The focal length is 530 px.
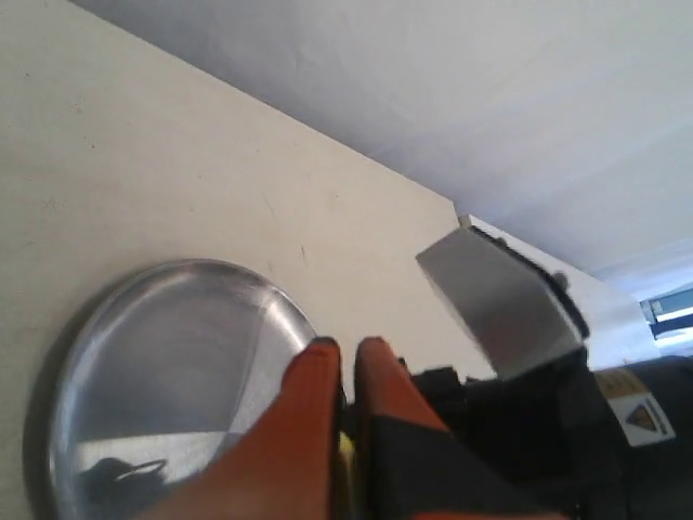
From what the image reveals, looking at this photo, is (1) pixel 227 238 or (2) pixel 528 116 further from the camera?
(2) pixel 528 116

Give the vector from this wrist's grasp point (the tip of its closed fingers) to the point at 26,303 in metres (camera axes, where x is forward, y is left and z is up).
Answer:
(0.186, 0.182, -0.006)

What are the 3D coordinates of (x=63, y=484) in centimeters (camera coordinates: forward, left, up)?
(27.7, 14.5, -12.8)

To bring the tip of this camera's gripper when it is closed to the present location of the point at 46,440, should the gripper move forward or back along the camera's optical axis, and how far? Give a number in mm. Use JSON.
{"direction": "forward", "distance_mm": 168}

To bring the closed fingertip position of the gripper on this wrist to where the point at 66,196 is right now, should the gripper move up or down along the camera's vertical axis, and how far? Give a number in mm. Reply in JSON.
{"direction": "up", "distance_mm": 58}

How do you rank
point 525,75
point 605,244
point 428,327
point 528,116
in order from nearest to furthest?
point 428,327, point 525,75, point 528,116, point 605,244

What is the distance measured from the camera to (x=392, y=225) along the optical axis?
0.695m

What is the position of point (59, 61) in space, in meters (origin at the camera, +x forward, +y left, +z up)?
(0.386, 0.205, 0.125)

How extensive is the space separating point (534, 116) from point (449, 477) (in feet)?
2.881

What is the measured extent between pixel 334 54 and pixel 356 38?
3.7 cm

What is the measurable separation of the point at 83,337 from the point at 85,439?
0.056 meters

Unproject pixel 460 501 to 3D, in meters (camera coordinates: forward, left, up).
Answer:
(0.062, -0.013, -0.031)

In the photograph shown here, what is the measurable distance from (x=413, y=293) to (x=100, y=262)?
15.89 inches

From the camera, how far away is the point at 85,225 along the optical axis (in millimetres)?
353

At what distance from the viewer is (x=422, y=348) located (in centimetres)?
63.2

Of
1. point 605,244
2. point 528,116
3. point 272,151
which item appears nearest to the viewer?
point 272,151

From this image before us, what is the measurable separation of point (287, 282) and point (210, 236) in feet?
0.287

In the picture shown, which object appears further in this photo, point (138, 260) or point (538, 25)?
point (538, 25)

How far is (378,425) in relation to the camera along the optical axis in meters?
0.081

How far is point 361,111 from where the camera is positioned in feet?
2.623

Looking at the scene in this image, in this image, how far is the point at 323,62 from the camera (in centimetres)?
70.8

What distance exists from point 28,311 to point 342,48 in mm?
510

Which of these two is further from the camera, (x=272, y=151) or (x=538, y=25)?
(x=538, y=25)

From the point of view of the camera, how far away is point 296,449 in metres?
0.074

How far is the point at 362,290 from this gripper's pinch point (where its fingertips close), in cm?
46.1

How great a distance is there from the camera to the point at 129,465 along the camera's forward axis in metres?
0.314

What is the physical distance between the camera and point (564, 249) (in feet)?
4.273
